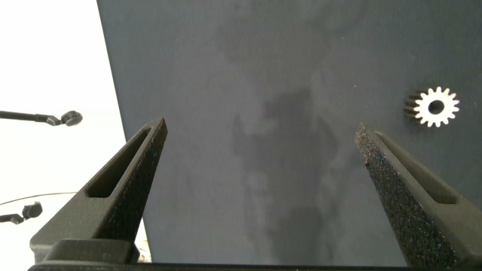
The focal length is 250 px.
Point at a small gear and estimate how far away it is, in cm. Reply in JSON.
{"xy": [431, 106], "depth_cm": 26.8}
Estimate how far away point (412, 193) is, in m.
0.081
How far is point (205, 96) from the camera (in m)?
0.330
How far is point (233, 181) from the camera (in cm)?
34.6
